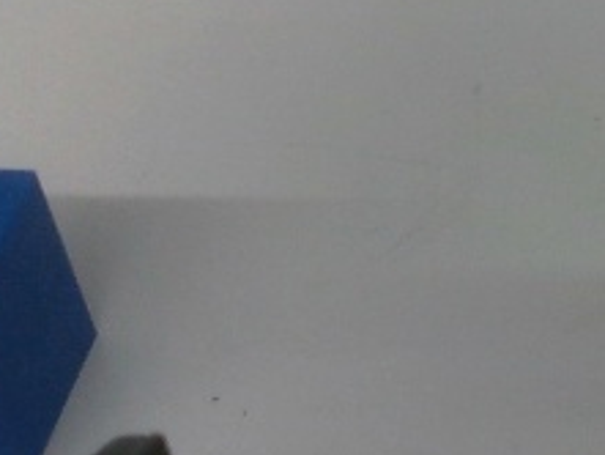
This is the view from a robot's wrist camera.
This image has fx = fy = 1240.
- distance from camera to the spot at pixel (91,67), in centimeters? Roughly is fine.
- 37 cm.
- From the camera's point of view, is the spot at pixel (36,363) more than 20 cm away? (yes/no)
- Yes.
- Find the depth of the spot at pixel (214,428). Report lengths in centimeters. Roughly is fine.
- 26 cm.
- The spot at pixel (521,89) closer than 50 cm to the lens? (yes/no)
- Yes.
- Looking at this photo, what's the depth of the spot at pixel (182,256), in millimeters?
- 304 mm.
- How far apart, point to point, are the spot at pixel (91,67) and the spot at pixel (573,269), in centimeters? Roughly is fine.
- 16 cm.
